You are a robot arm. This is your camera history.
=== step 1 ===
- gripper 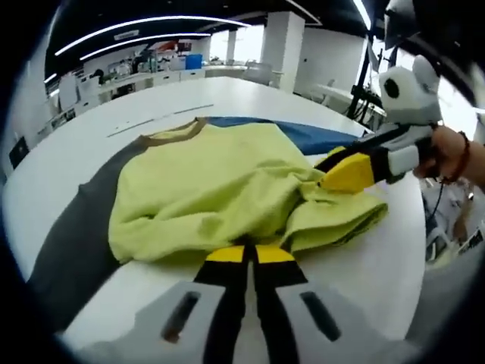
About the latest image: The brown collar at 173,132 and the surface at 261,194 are 212 mm apart.
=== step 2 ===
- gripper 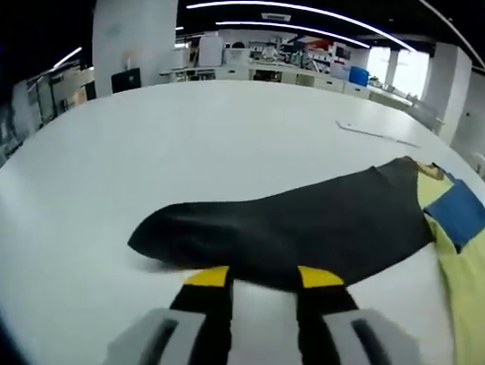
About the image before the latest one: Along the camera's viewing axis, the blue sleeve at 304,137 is 289 mm out.
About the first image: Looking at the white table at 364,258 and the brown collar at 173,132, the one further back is the brown collar.
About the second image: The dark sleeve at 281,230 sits 154 mm from the camera.
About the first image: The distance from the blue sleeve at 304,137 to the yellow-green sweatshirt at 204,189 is 228 mm.
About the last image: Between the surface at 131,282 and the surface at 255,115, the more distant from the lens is the surface at 255,115.
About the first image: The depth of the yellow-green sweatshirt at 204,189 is 138 mm.
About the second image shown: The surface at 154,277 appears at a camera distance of 121 mm.
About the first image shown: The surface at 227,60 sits 4164 mm from the camera.
